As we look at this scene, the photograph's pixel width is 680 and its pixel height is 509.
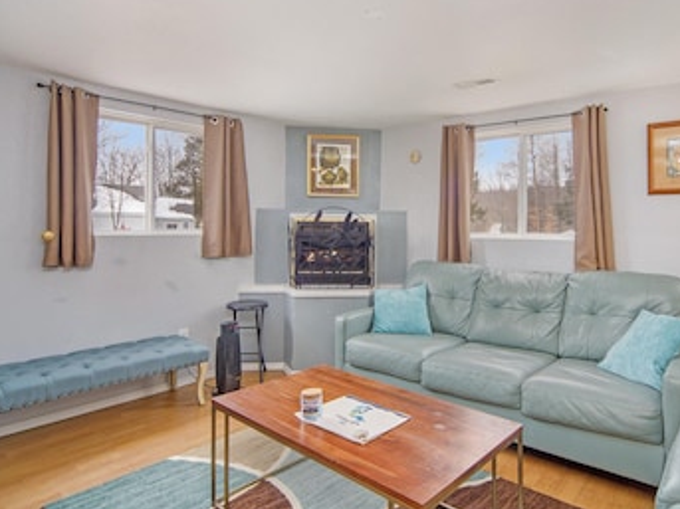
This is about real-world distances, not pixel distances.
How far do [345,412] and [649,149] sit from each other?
275 centimetres

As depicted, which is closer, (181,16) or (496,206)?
(181,16)

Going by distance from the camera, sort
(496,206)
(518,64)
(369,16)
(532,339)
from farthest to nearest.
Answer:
(496,206) > (532,339) > (518,64) > (369,16)

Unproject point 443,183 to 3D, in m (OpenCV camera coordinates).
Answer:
(0.97, -0.66, 4.01)

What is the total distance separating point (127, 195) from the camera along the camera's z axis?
12.9ft

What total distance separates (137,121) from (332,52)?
6.71ft

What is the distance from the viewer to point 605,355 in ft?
8.93

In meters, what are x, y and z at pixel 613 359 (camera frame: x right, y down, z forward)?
(1.61, 0.61, 2.53)

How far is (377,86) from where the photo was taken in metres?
3.16

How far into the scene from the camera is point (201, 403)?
3742 mm

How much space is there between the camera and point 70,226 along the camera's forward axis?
3449mm

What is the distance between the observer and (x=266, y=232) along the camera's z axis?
14.6 ft

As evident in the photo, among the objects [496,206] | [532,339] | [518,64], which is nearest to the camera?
[518,64]

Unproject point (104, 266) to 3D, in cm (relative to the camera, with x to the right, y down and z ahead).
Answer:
(-168, 5, 373)

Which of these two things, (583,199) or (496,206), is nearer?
(583,199)

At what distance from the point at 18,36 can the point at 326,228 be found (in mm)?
2501

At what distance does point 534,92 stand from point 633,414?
2233mm

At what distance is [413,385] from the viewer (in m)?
3.13

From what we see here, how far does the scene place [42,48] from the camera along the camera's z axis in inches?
110

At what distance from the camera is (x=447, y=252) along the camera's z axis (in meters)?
4.02

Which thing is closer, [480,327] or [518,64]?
[518,64]

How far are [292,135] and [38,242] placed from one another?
2202mm

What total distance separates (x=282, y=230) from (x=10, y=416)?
2.25 m
